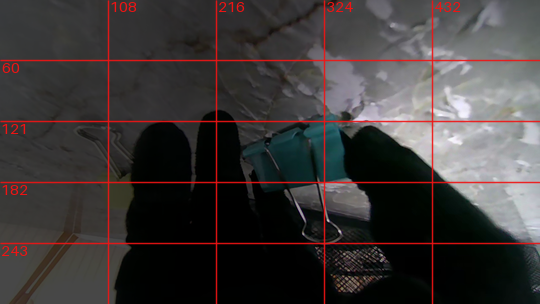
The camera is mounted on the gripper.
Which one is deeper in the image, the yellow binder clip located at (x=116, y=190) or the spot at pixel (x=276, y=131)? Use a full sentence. As for the spot at pixel (x=276, y=131) and the yellow binder clip located at (x=116, y=190), the farther away is the yellow binder clip located at (x=116, y=190).
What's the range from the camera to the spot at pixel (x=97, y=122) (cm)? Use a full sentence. Along the camera's viewing axis, the spot at pixel (x=97, y=122) is 11.6 cm out.
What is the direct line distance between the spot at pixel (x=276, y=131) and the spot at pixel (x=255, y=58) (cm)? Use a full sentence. Between the spot at pixel (x=276, y=131) and the spot at pixel (x=255, y=58), the distance is 4.1 cm.
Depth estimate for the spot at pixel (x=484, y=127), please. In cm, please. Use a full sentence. Relative to the camera, the spot at pixel (x=484, y=127) sits at a depth of 10.3 cm.
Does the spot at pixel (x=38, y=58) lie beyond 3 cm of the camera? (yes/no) yes
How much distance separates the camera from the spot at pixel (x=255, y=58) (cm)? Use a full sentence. From the lens, the spot at pixel (x=255, y=58) is about 8.0 cm away.
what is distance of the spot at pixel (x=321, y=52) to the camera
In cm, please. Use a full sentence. In camera coordinates, the spot at pixel (x=321, y=52) has a depth of 7.6 cm.
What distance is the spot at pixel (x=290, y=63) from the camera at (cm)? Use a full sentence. The spot at pixel (x=290, y=63) appears at a camera distance of 8.1 cm.
